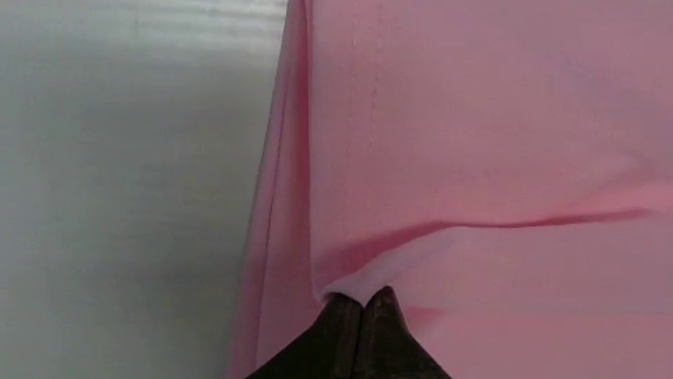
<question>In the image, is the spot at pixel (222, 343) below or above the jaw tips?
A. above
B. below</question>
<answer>B.</answer>
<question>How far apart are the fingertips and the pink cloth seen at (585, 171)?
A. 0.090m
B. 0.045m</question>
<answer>A.</answer>
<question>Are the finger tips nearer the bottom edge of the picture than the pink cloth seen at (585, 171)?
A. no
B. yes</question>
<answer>B.</answer>
